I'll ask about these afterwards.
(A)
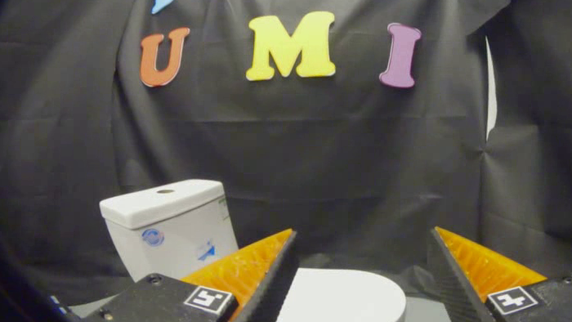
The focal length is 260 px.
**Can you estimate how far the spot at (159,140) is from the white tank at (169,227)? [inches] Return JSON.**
{"result_in": 35}

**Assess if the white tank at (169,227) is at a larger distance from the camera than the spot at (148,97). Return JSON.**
{"result": false}

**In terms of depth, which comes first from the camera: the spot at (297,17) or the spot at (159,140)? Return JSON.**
{"result": "spot at (297,17)"}

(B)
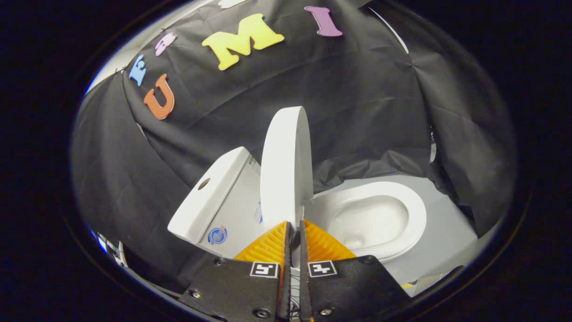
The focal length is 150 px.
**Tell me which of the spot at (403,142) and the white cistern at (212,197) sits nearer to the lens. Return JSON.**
{"result": "white cistern at (212,197)"}

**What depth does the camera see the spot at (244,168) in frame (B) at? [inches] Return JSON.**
{"result_in": 17}

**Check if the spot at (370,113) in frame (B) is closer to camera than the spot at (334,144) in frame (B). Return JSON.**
{"result": true}

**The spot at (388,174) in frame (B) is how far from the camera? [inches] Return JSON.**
{"result_in": 36}

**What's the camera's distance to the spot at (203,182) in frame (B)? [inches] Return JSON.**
{"result_in": 14}

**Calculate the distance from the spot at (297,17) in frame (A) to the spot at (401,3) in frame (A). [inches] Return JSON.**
{"result_in": 18}

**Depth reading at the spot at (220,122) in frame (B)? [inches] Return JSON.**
{"result_in": 34}

